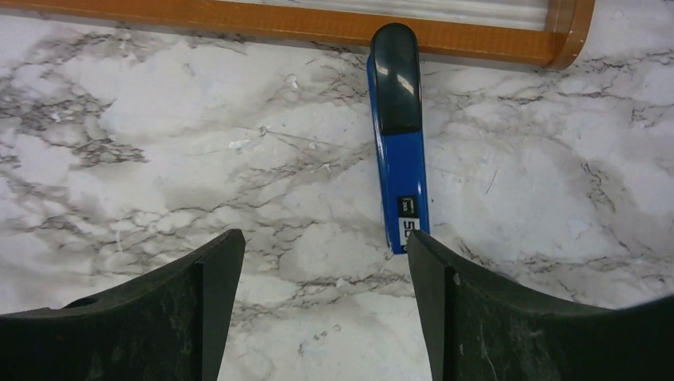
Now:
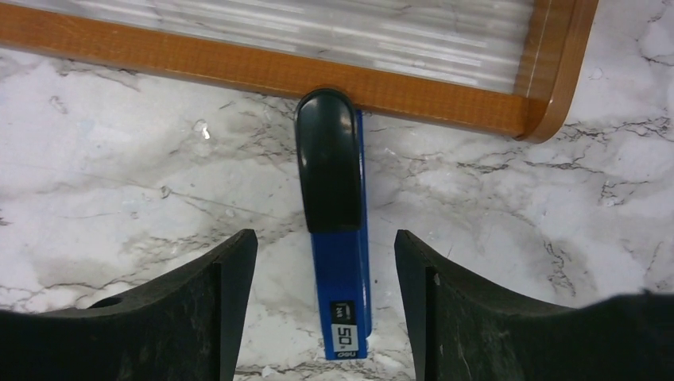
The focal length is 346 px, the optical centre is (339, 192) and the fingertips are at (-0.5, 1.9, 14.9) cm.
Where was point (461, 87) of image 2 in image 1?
[497, 28]
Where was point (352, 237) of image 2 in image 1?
[415, 138]
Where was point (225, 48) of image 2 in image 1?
[314, 12]
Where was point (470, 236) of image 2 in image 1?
[512, 159]
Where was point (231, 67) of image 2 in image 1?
[319, 25]
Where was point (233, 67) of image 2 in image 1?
[320, 24]
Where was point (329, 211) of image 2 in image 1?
[397, 116]
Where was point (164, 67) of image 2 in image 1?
[271, 28]
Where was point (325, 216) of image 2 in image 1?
[393, 120]
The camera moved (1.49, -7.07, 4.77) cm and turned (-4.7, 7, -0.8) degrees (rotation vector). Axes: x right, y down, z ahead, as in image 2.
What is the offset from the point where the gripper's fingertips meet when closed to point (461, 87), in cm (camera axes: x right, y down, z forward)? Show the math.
Same point in image 1: (497, 28)
Lens distortion: small
Corrected for the turn = (497, 28) rotated by (4.7, -7, 0.8) degrees = (456, 3)
Shift in y = 3 - 87 = -84 px
Pixels from centre = 3 - 192 = -189 px
Depth = (focal length * move down - pixels from centre * move ahead) / shift = (346 * (-7.07) - (-189) * 4.77) / (-84) = (-2446.22 - (-901.53)) / (-84) = -1544.69 / (-84) = 18.4 cm
Right of the camera = (x - centre x) * depth / focal length = (461 - 339) * 18.4 / 346 = 6.5 cm
Down from the camera = (y - centre y) * depth / focal length = (87 - 192) * 18.4 / 346 = -5.6 cm
From the fingertips = (right, down, depth) - fingertips = (6.5, -5.6, 18.4) - (-0.5, 1.9, 14.9) = (7.0, -7.5, 3.5) cm
Would closing now pinch that exact spot? no
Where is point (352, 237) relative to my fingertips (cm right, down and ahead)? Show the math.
Same point in image 1: (415, 138)
Lens distortion: small
Corrected for the turn = (415, 138) rotated by (4.7, -7, 0.8) degrees = (373, 111)
Shift in y = 111 - 237 = -126 px
Pixels from centre = 111 - 192 = -81 px
Depth = (focal length * move down - pixels from centre * move ahead) / shift = (346 * (-7.07) - (-81) * 4.77) / (-126) = (-2446.22 - (-386.37)) / (-126) = -2059.85 / (-126) = 16.3 cm
Right of the camera = (x - centre x) * depth / focal length = (352 - 339) * 16.3 / 346 = 0.6 cm
Down from the camera = (y - centre y) * depth / focal length = (237 - 192) * 16.3 / 346 = 2.1 cm
From the fingertips = (right, down, depth) - fingertips = (0.6, 2.1, 16.3) - (-0.5, 1.9, 14.9) = (1.1, 0.2, 1.4) cm
Would closing now pinch that exact spot? maybe
